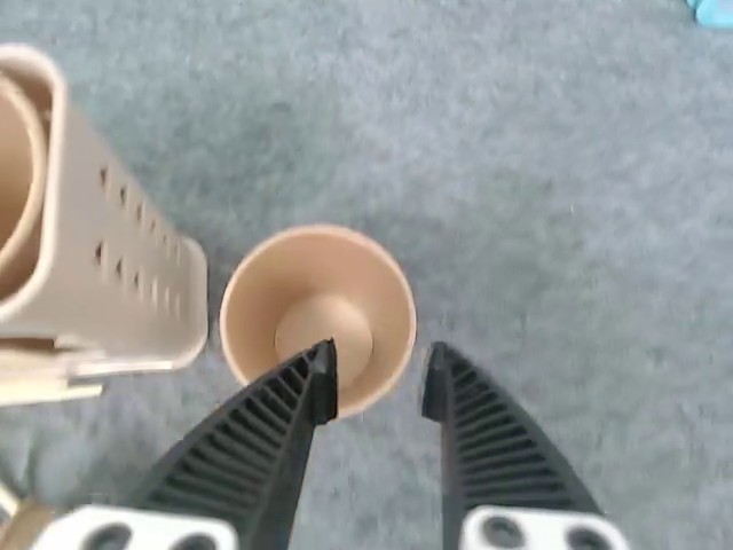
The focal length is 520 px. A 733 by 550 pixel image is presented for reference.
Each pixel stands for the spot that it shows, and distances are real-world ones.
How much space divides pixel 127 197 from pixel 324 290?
0.116m

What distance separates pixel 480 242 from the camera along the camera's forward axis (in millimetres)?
300

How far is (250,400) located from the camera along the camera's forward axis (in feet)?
0.343

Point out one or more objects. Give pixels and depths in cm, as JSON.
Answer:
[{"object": "upright paper cup", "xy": [300, 300], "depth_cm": 28.4}, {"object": "basket", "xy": [109, 269], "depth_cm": 17.6}]

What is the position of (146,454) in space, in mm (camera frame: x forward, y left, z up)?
(268, 111, -95)

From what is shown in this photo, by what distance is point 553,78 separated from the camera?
0.325 meters

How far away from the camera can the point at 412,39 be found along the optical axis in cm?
32.9

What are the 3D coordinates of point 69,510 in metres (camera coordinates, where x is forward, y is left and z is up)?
(0.260, 0.146, -0.120)

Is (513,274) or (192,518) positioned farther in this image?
(513,274)

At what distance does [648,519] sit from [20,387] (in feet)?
1.091

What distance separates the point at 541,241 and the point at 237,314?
0.590 ft

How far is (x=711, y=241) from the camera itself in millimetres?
304

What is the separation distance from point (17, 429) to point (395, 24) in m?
0.316

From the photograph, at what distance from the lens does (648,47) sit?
332 millimetres

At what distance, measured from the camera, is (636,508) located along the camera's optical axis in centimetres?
27.1

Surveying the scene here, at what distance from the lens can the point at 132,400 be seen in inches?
10.77

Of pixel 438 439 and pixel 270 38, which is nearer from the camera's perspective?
pixel 438 439
